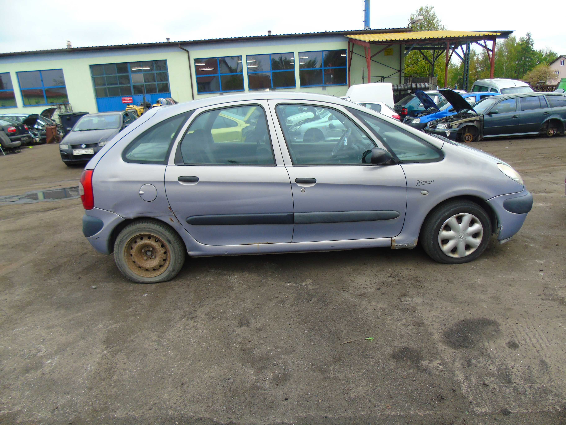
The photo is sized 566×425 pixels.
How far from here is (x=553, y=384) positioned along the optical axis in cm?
241

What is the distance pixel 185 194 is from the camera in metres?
3.73

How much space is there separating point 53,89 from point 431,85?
24.6 meters

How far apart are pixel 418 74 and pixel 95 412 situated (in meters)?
54.6

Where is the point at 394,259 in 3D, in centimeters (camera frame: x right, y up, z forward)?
(115, -49, 426)

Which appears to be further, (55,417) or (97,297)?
(97,297)

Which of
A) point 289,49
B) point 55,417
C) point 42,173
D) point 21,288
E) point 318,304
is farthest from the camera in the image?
point 289,49

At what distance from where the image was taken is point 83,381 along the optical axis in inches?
105

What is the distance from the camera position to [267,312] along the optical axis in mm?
3359

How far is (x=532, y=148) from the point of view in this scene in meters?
11.9

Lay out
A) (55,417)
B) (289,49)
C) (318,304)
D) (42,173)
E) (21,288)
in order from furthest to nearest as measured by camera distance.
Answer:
1. (289,49)
2. (42,173)
3. (21,288)
4. (318,304)
5. (55,417)

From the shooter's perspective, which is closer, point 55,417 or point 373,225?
point 55,417

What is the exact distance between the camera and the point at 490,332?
2.93 metres

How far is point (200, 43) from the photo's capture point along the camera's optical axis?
26344 millimetres

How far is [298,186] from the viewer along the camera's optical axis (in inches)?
146

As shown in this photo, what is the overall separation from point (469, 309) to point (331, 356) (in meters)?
1.24

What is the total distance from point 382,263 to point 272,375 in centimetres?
197

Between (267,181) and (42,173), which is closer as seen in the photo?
(267,181)

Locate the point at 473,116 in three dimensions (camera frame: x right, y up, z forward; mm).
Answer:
(6164, 3108, 13352)

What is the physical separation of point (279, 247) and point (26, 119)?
20961mm

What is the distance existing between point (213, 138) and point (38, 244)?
3230 millimetres

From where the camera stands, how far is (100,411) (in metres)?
2.41

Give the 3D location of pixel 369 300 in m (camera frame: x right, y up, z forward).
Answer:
(0.72, -0.74, 3.46)
